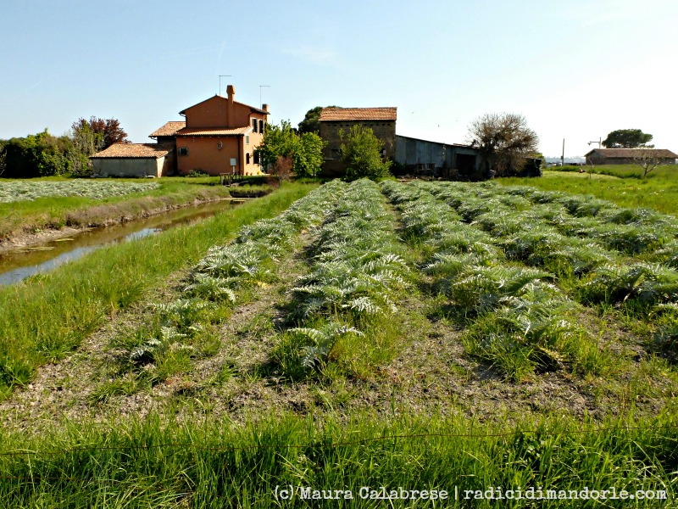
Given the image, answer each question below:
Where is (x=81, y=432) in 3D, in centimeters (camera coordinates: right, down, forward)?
(-189, 130, 332)

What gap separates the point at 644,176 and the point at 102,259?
129 feet

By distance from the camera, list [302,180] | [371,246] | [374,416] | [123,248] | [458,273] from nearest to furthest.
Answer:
1. [374,416]
2. [458,273]
3. [371,246]
4. [123,248]
5. [302,180]

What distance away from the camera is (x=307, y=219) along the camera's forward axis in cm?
1481

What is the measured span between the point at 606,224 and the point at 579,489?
34.5 ft

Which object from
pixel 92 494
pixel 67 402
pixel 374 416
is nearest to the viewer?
pixel 92 494

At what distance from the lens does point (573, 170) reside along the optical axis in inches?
2136

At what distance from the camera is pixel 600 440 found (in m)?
2.99

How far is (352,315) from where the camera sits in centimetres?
593

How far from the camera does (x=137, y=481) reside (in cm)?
290

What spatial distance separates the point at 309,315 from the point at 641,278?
4.82 m

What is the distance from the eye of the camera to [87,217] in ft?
67.2

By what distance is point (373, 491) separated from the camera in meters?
2.73

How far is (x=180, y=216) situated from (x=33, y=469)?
2278 centimetres

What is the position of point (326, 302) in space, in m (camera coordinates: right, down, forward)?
(-0.17, 0.65, 6.17)

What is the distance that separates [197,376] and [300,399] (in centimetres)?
126

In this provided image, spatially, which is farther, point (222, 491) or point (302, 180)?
point (302, 180)

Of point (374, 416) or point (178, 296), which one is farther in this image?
point (178, 296)

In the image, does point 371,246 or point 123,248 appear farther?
point 123,248

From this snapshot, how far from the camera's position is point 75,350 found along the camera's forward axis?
5.58 metres

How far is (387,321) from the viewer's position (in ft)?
19.1

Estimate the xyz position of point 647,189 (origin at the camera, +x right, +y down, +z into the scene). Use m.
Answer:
(16.77, -3.52, 24.56)

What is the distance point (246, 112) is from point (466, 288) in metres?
45.9
